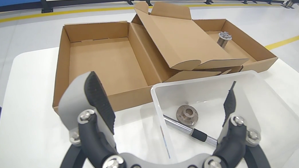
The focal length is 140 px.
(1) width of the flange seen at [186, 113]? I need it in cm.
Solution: 5.6 cm
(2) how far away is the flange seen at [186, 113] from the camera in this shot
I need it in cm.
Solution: 34.4 cm
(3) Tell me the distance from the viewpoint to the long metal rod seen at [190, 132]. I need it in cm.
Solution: 32.4 cm
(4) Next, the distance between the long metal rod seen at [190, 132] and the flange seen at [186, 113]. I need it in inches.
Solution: 1.7 in
